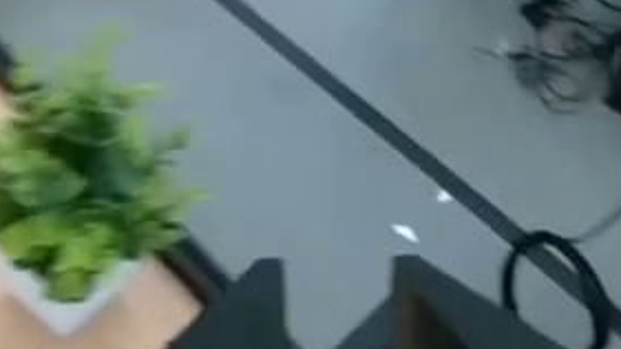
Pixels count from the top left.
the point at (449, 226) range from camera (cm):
176
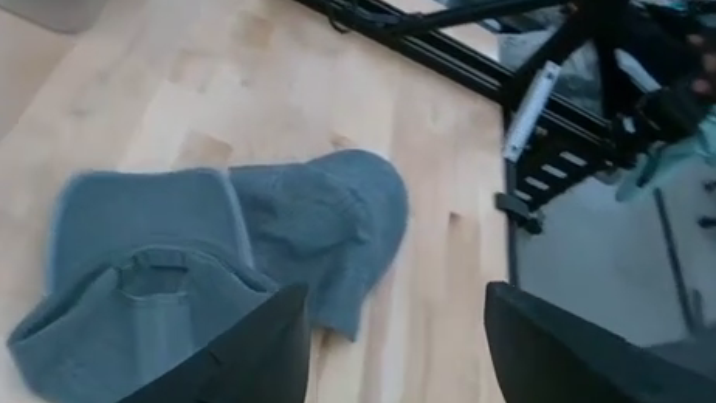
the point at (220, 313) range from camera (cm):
41
